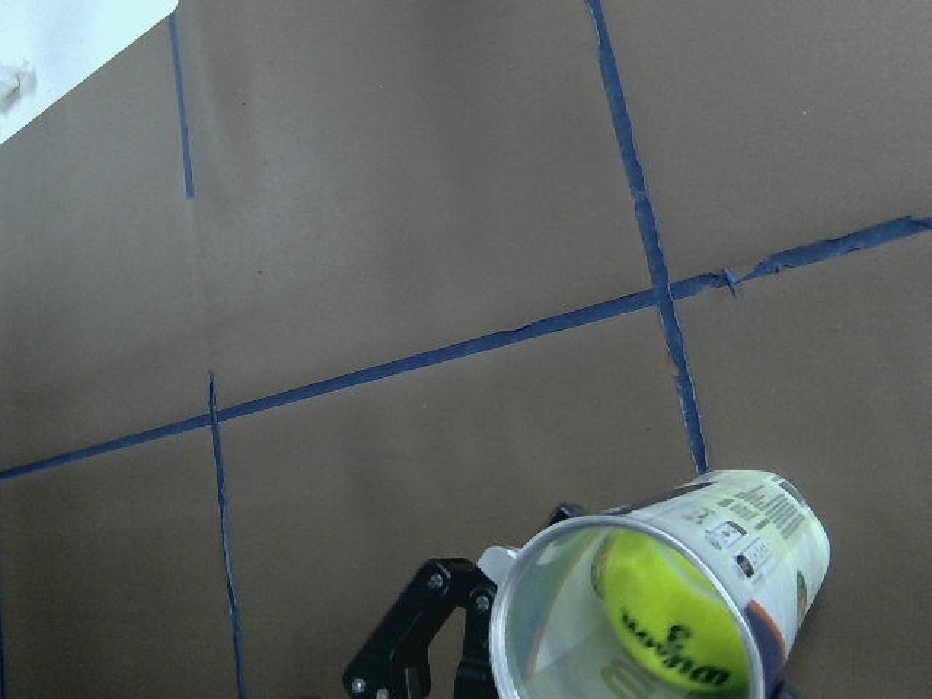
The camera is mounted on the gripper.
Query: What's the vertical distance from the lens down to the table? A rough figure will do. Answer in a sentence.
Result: The camera is at 39 cm.
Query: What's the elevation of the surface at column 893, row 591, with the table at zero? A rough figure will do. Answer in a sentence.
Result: Its height is 0 cm.
